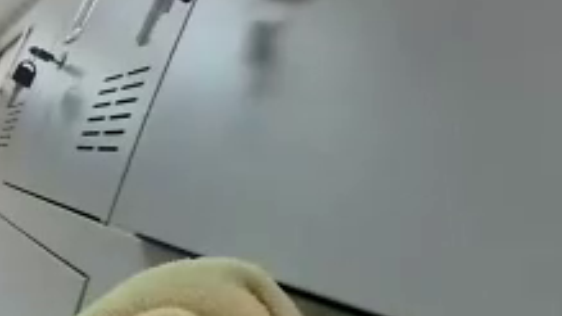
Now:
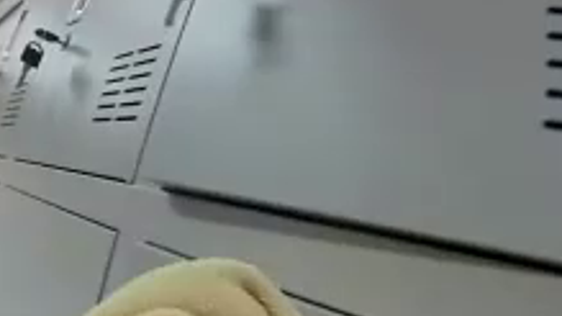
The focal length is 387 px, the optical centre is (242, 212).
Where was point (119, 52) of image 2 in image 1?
[110, 74]
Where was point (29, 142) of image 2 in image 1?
[18, 166]
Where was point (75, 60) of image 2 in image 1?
[69, 80]
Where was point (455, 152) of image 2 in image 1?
[502, 219]
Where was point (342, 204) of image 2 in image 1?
[347, 279]
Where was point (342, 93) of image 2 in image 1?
[352, 131]
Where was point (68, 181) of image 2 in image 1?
[47, 212]
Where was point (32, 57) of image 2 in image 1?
[23, 76]
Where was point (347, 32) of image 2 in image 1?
[361, 53]
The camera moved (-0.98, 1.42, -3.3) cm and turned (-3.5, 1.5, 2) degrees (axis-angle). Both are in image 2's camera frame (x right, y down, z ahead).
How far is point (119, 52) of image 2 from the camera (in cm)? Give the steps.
In image 1: (110, 74)
Lens distortion: too large to triangulate
Depth by eye: about 29.9 cm
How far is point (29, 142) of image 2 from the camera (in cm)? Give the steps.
In image 1: (18, 166)
Lens distortion: too large to triangulate
Depth by eye: about 38.6 cm
